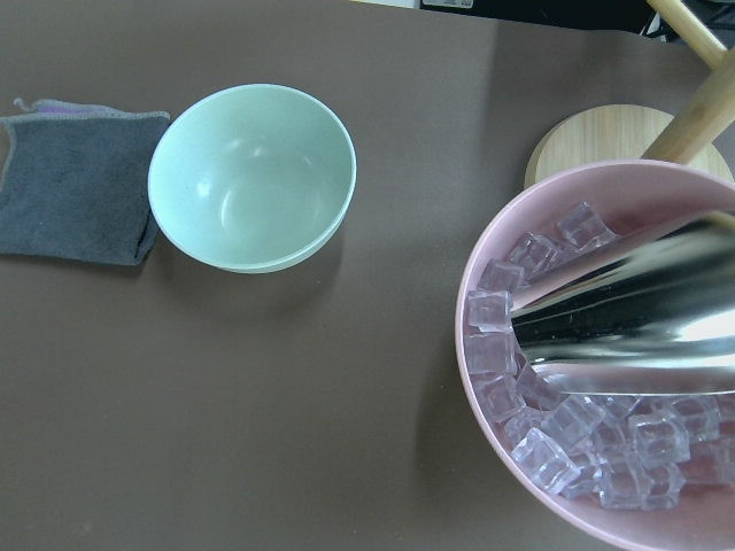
line length pixel (652, 530) to pixel (617, 425) (inches) = 2.0
pixel (217, 464) ↔ pixel (621, 506) distance (inches) = 9.3
pixel (621, 506) depth from viewpoint (inches) = 10.8
sensor-to-pixel (533, 282) distance (inches) = 11.7
larger camera distance pixel (217, 464) or pixel (617, 425) = pixel (217, 464)
camera depth of pixel (652, 530) (inches) = 10.0
